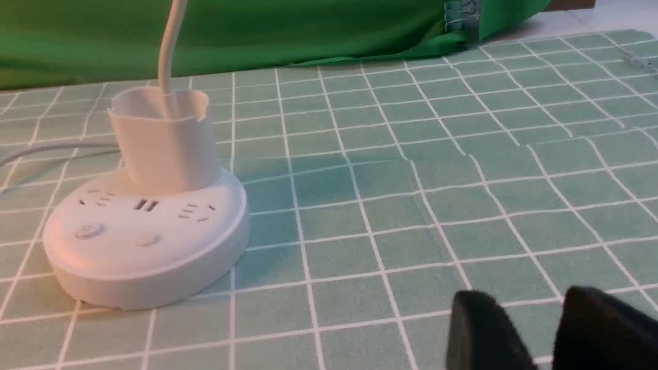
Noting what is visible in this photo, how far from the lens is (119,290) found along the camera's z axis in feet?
1.071

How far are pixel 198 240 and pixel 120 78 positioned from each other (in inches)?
13.63

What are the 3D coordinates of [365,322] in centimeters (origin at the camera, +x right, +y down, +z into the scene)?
(2.1, 7.9, 32.2)

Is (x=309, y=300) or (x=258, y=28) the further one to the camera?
(x=258, y=28)

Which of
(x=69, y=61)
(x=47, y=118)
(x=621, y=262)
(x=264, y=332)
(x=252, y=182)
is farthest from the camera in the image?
(x=69, y=61)

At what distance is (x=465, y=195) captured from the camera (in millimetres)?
418

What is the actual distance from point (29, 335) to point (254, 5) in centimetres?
40.7

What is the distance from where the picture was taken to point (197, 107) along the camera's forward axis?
37.6cm

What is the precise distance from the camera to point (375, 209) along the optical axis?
408 millimetres

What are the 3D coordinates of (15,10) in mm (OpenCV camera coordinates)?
(-326, -182, 577)

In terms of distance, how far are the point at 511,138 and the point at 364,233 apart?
0.584 feet

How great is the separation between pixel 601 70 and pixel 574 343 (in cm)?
55.2

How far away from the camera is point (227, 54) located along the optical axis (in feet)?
2.044

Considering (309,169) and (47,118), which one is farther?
(47,118)

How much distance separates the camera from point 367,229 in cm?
39.0

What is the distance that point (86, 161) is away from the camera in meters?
0.479

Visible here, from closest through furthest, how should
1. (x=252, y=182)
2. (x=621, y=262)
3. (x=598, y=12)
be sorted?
(x=621, y=262), (x=252, y=182), (x=598, y=12)

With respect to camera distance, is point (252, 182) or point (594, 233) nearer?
point (594, 233)

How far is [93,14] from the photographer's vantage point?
589mm

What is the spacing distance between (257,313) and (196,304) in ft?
0.127

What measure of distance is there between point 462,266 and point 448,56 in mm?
342

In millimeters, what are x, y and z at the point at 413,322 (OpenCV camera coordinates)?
(49, 79, 320)

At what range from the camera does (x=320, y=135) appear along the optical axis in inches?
19.78
